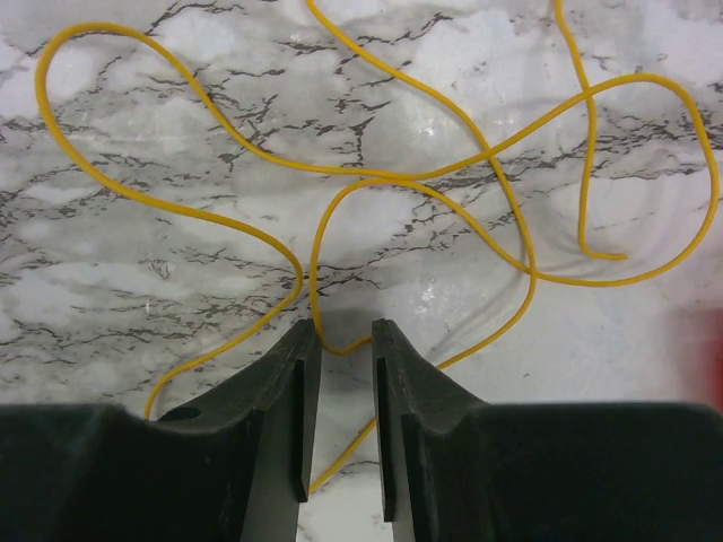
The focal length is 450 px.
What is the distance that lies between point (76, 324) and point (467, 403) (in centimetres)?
13.7

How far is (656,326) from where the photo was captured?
0.529ft

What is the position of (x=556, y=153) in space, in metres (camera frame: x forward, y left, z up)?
(0.143, -0.062, 0.039)

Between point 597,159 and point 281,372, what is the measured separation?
0.12m

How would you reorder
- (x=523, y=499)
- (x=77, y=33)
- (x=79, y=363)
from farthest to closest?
(x=79, y=363)
(x=77, y=33)
(x=523, y=499)

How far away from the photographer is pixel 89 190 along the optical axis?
139 millimetres

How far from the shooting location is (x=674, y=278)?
156mm

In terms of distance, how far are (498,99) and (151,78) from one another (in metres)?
0.11

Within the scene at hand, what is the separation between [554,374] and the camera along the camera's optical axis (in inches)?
6.47

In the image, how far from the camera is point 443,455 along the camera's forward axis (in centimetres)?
4.4

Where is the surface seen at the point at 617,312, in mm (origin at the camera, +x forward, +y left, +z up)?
(159, -91, -14)

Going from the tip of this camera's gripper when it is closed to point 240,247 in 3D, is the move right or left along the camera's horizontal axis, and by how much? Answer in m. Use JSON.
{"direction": "left", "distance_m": 0.035}

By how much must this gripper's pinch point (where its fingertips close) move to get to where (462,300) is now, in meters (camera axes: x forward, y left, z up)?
(0.006, -0.040, 0.010)

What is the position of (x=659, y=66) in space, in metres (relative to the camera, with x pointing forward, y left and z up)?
(0.137, -0.092, 0.065)

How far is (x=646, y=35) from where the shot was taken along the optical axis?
0.442ft

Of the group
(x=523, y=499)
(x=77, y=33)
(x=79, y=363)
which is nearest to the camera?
(x=523, y=499)

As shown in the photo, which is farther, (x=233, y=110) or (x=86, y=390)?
(x=86, y=390)

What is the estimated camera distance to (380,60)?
0.13 meters

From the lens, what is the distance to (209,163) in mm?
138

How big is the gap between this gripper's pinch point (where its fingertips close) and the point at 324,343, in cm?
1.2

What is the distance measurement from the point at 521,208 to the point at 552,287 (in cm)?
3.1

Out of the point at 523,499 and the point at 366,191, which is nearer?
the point at 523,499

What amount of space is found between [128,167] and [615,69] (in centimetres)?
15.5

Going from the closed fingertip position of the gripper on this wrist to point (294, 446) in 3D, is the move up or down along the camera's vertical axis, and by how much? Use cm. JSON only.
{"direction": "down", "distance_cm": 1.9}

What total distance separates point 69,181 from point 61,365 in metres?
0.07

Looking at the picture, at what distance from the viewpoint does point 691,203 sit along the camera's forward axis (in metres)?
0.15
